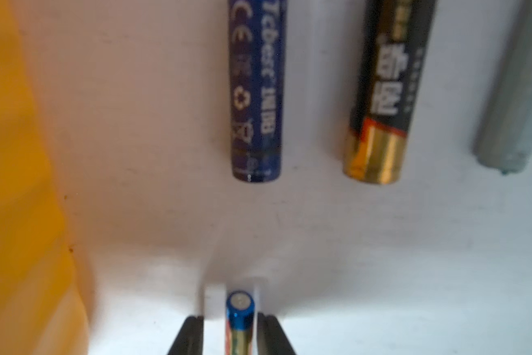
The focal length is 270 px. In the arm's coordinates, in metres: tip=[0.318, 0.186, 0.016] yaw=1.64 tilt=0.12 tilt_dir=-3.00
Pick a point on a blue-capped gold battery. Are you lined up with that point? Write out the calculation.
Blue-capped gold battery: pixel (238, 300)
Where the gripper would land: (227, 330)
Error right in the picture ≈ 0.004 m
Error up in the picture ≈ 0.010 m
Picture right, in the arm's axes = (cos(yaw), sin(yaw)) = (cos(1.64), sin(1.64)) = (-0.069, 0.998)
Picture up, in the arm's axes = (-sin(yaw), cos(yaw)) = (-0.998, -0.069)
Move = error right × picture right + error up × picture up = 0.004 × (-0.069, 0.998) + 0.010 × (-0.998, -0.069) = (-0.010, 0.003) m
Goal = tip + move = (0.318, 0.186) + (-0.010, 0.003) = (0.308, 0.189) m
Distance to move = √((-0.010)² + 0.003²) = 0.010 m
Lined up (within 0.02 m)? 0.010 < 0.02, so yes
